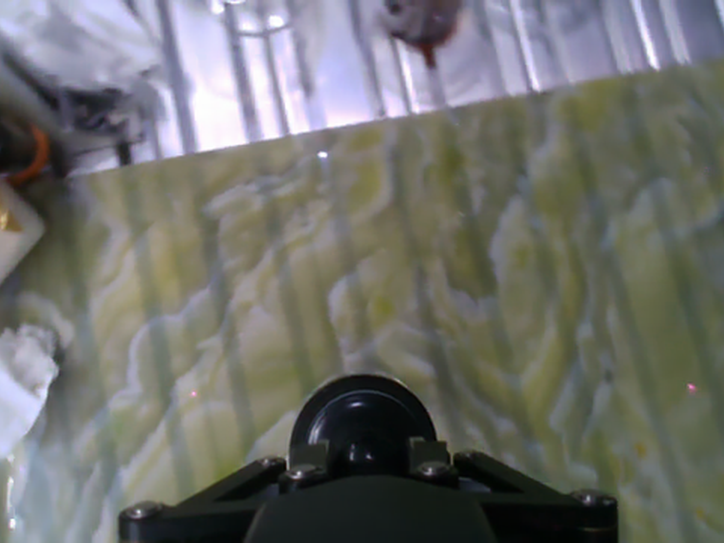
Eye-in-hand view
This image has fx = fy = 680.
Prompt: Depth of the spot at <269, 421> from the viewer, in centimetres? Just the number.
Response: 40.4

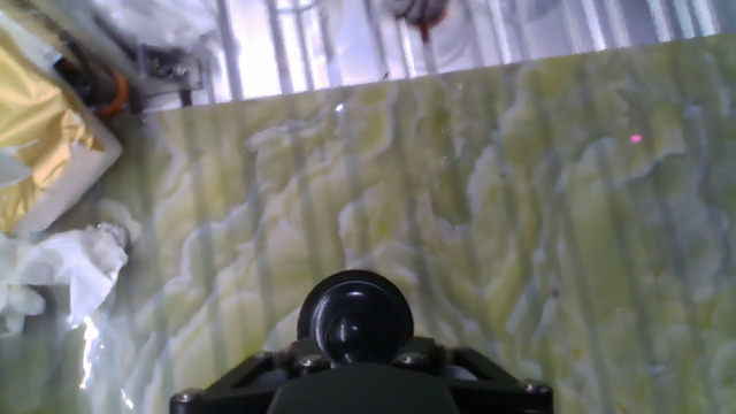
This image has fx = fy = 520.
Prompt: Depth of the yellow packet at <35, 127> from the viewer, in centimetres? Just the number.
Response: 33.7

